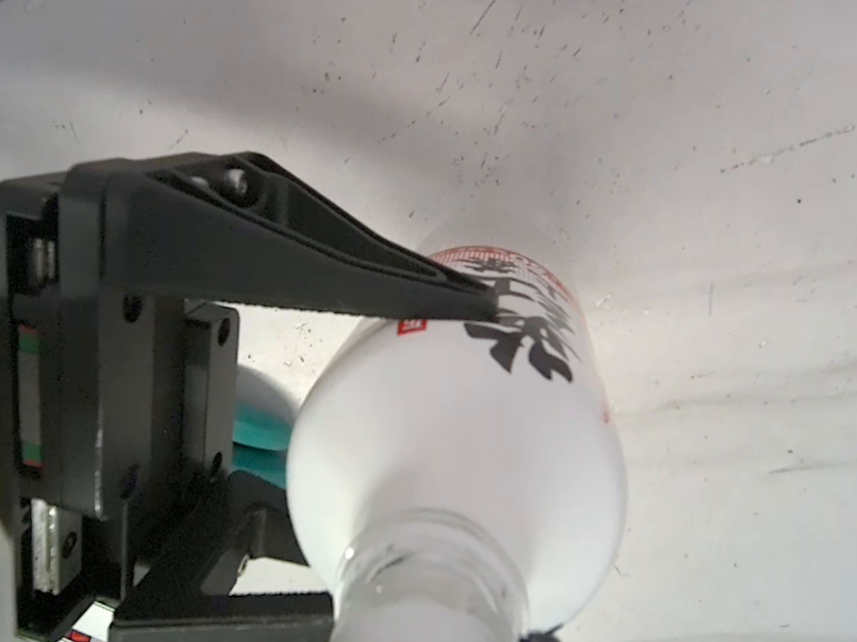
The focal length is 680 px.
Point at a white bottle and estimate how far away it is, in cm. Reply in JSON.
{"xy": [457, 478], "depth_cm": 12.4}
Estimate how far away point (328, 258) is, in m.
0.139
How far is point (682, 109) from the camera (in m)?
0.294
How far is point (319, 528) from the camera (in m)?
0.141
